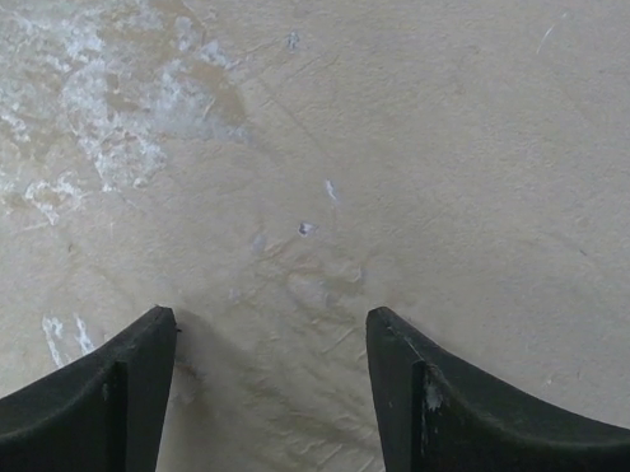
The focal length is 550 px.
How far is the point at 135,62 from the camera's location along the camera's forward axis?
0.510ft

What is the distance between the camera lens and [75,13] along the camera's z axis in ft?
0.509

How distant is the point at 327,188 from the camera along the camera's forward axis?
0.516ft

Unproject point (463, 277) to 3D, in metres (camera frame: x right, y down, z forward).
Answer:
(0.042, 0.012, 0.159)

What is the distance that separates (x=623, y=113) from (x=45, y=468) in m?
0.172

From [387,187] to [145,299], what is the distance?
0.075m

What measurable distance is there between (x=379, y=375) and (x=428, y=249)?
1.68 inches

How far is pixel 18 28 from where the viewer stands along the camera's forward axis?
0.503 feet

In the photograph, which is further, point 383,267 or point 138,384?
point 383,267

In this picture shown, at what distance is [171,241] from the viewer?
15.2 cm

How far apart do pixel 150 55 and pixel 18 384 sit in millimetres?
100

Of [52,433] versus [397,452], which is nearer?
[52,433]

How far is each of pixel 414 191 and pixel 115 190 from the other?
0.277 feet

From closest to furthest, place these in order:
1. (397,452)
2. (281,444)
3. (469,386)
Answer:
(469,386) < (397,452) < (281,444)

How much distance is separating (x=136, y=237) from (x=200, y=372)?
0.042 meters

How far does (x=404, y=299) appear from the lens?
157 mm

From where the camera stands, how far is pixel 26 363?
14.6 centimetres

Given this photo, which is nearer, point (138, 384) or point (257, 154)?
point (138, 384)

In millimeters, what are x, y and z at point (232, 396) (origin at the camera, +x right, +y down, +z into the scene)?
(-23, 45, 150)

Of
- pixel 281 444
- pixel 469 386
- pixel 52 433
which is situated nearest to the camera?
pixel 52 433

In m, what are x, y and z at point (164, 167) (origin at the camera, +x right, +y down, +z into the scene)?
(-0.043, -0.019, 0.154)

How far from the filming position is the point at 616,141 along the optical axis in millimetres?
166

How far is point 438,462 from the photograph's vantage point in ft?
0.280
